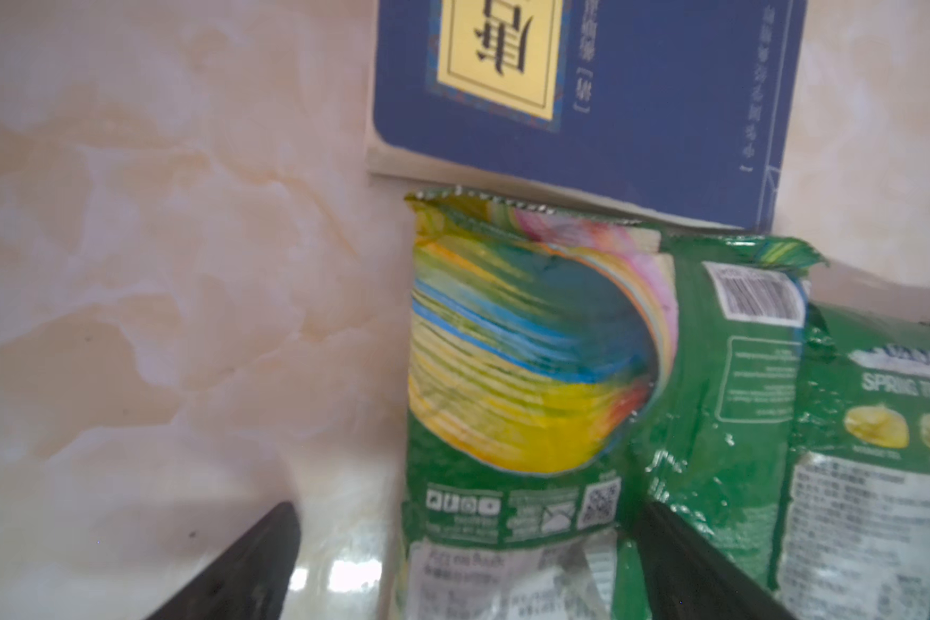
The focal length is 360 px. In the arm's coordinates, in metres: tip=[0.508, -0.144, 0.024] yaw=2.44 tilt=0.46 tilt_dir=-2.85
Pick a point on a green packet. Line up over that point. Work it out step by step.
Green packet: at (584, 320)
Spot straight below the gripper: (464, 525)
Offset right in the picture: about 0.026 m
Offset up in the picture: about 0.050 m
Picture right, in the arm's axes = (cos(yaw), sin(yaw)) = (cos(2.44), sin(2.44)) = (-0.764, 0.645)
Picture up, in the arm's axes = (-sin(yaw), cos(yaw)) = (-0.645, -0.764)
Move = offset right * picture right + offset up * picture up = 0.026 * (-0.764, 0.645) + 0.050 * (-0.645, -0.764) = (-0.052, -0.021) m
Goal = tip + move = (0.508, -0.144) + (-0.052, -0.021) = (0.456, -0.165) m
Distance to move = sqrt((-0.052)^2 + (-0.021)^2) = 0.056 m
Lined up before moving (within 0.02 m)? 0.056 >= 0.02, so no
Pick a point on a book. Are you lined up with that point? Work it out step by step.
Book: at (609, 105)
Spot straight below the gripper: (464, 525)
Offset right in the picture: about 0.038 m
Offset up in the picture: about 0.102 m
Picture right, in the arm's axes = (cos(yaw), sin(yaw)) = (cos(2.44), sin(2.44)) = (-0.764, 0.645)
Picture up, in the arm's axes = (-sin(yaw), cos(yaw)) = (-0.645, -0.764)
Move = offset right * picture right + offset up * picture up = 0.038 * (-0.764, 0.645) + 0.102 * (-0.645, -0.764) = (-0.095, -0.053) m
Goal = tip + move = (0.508, -0.144) + (-0.095, -0.053) = (0.413, -0.197) m
Distance to move = sqrt((-0.095)^2 + (-0.053)^2) = 0.109 m
Lined up (within 0.02 m)? 0.109 >= 0.02, so no
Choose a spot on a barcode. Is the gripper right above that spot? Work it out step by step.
Barcode: at (758, 295)
Spot straight below the gripper: (464, 525)
Offset right in the picture: about 0.083 m
Offset up in the picture: about 0.055 m
Picture right, in the arm's axes = (cos(yaw), sin(yaw)) = (cos(2.44), sin(2.44)) = (-0.764, 0.645)
Picture up, in the arm's axes = (-sin(yaw), cos(yaw)) = (-0.645, -0.764)
Move = offset right * picture right + offset up * picture up = 0.083 * (-0.764, 0.645) + 0.055 * (-0.645, -0.764) = (-0.099, 0.012) m
Goal = tip + move = (0.508, -0.144) + (-0.099, 0.012) = (0.409, -0.132) m
Distance to move = sqrt((-0.099)^2 + 0.012^2) = 0.100 m
Lined up (within 0.02 m)? 0.100 >= 0.02, so no
